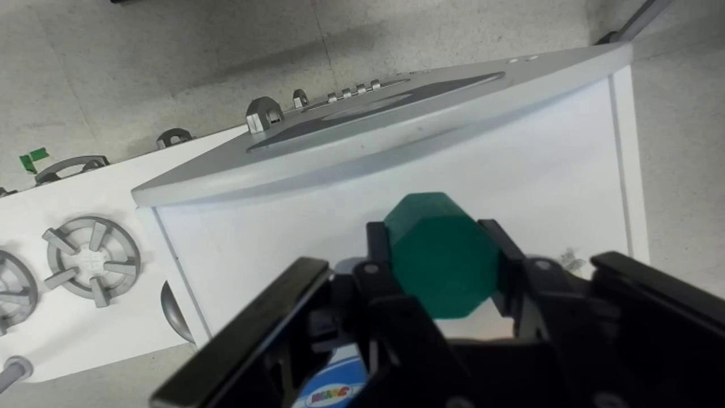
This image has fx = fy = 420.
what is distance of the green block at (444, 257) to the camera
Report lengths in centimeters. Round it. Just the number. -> 15
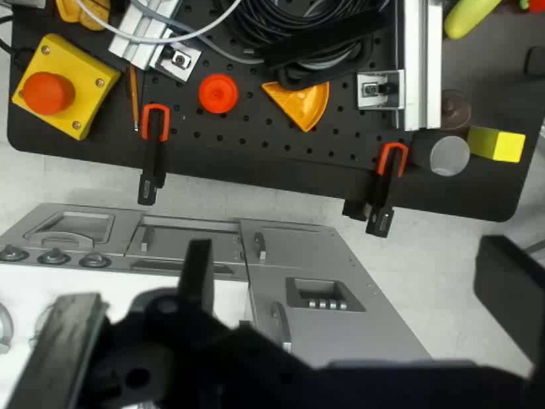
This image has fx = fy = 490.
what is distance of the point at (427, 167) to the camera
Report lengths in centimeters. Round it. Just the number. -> 54
